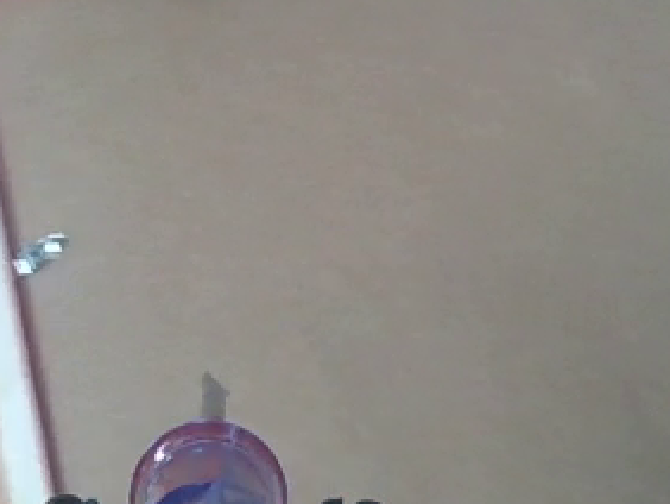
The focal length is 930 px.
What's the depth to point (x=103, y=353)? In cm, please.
Approximately 30.0 centimetres.
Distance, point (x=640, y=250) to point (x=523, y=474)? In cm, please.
Straight line: 7.8 centimetres.
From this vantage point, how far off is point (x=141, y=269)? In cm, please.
Close to 30.8 centimetres.
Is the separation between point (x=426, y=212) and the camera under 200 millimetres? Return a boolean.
false
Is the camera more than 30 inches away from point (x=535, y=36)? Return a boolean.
false
